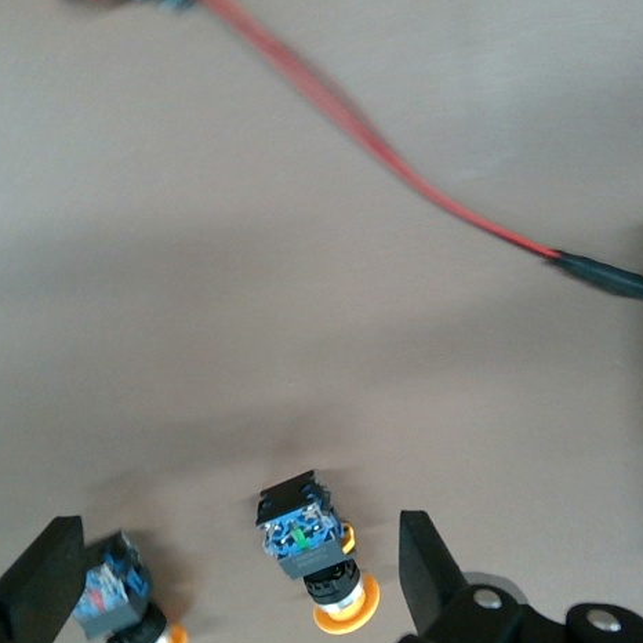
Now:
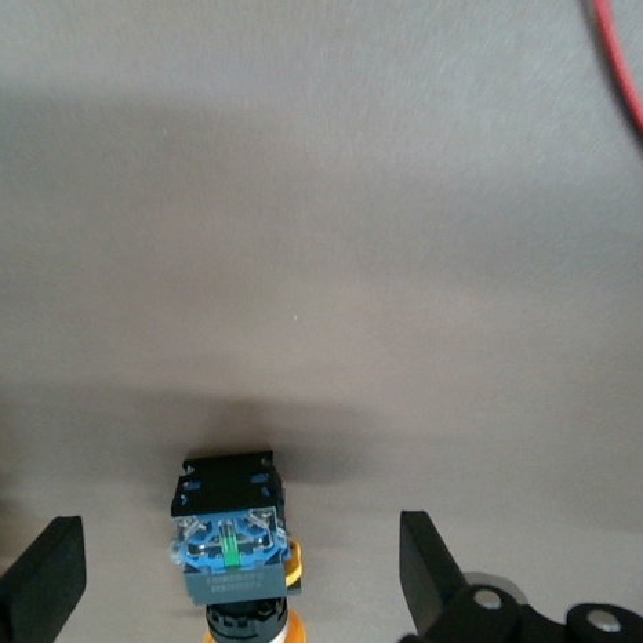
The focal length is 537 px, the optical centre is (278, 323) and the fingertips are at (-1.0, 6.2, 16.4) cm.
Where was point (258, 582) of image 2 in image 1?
[324, 554]
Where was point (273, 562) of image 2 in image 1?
[329, 538]
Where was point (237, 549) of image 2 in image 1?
[304, 536]
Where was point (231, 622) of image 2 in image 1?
[319, 586]
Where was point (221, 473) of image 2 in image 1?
[282, 492]
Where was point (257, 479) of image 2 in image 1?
[304, 489]
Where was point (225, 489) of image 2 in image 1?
[285, 500]
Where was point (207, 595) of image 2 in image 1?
[297, 571]
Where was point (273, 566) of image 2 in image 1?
[330, 541]
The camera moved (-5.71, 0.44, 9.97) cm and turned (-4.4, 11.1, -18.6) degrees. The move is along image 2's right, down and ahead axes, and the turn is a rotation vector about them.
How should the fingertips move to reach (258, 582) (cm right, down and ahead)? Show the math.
Match in image 1: (324, 554)
Lens distortion: small
Corrected for the turn = (324, 554) rotated by (4.4, -11.1, 18.6) degrees = (153, 496)
Parallax in x = 153 − 258 = -105 px
Pixels from centre = 153 − 278 = -125 px
Depth = (focal length × move right − pixels from centre × move ahead) / parallax = (537 × (-5.71) − (-125) × 9.97) / (-105) = (-3066.27 − (-1246.25)) / (-105) = -1820.02 / (-105) = 17.3 cm
Right of the camera = (x − centre x) × depth / focal length = (258 − 278) × 17.3 / 537 = -0.6 cm
Down from the camera = (y − centre y) × depth / focal length = (582 − 323) × 17.3 / 537 = 8.3 cm
Offset = (right, down, depth) − fingertips = (-0.6, 8.3, 17.3) − (-1.0, 6.2, 16.4) = (0.4, 2.1, 0.9) cm
Between the fingers? no
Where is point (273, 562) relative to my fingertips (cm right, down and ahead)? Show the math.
Match in image 1: (329, 538)
Lens distortion: small
Corrected for the turn = (329, 538) rotated by (4.4, -11.1, 18.6) degrees = (163, 483)
Parallax in x = 163 − 273 = -110 px
Pixels from centre = 163 − 278 = -115 px
Depth = (focal length × move right − pixels from centre × move ahead) / parallax = (537 × (-5.71) − (-115) × 9.97) / (-110) = (-3066.27 − (-1146.55)) / (-110) = -1919.72 / (-110) = 17.5 cm
Right of the camera = (x − centre x) × depth / focal length = (273 − 278) × 17.5 / 537 = -0.2 cm
Down from the camera = (y − centre y) × depth / focal length = (562 − 323) × 17.5 / 537 = 7.8 cm
Offset = (right, down, depth) − fingertips = (-0.2, 7.8, 17.5) − (-1.0, 6.2, 16.4) = (0.8, 1.6, 1.1) cm
Between the fingers? maybe
